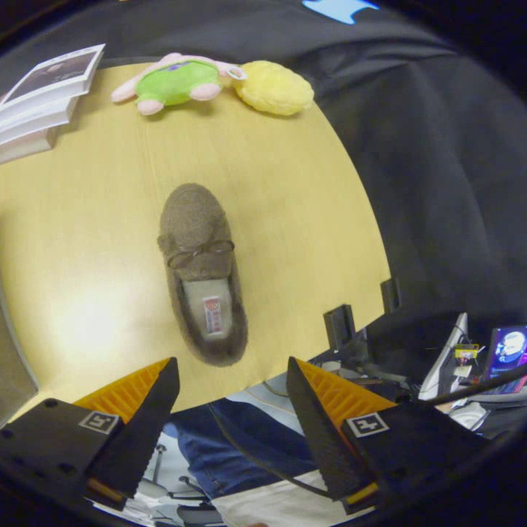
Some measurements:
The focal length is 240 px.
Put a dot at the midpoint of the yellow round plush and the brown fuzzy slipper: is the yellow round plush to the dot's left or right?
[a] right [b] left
[a]
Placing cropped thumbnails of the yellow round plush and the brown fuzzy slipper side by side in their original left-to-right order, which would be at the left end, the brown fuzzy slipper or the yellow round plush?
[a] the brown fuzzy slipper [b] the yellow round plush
[a]
